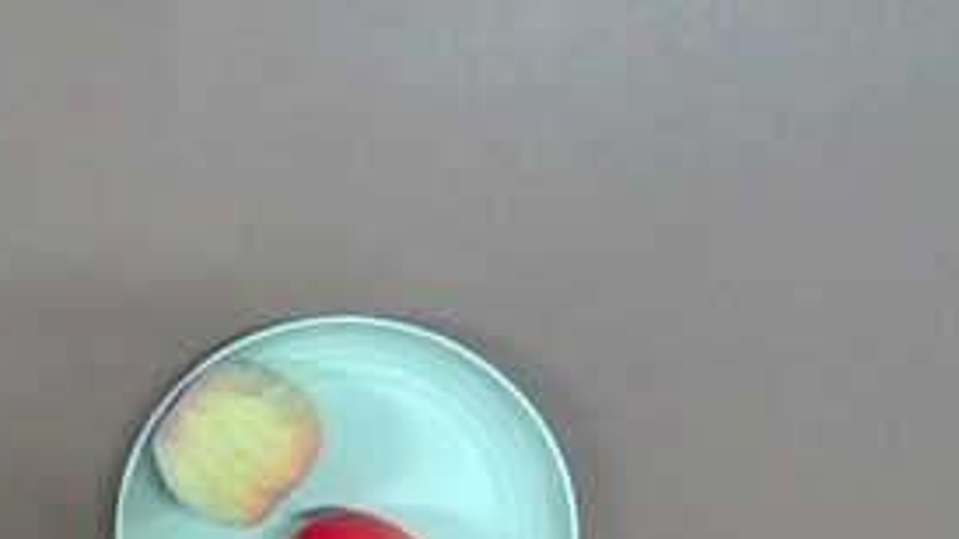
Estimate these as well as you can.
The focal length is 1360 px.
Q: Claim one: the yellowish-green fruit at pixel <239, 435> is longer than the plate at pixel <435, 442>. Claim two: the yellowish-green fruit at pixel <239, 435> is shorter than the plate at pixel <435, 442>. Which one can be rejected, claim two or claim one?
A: claim one
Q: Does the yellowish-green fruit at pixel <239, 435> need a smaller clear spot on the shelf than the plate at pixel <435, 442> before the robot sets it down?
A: yes
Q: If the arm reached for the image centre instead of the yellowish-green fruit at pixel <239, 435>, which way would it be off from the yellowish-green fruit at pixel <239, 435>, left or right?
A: right
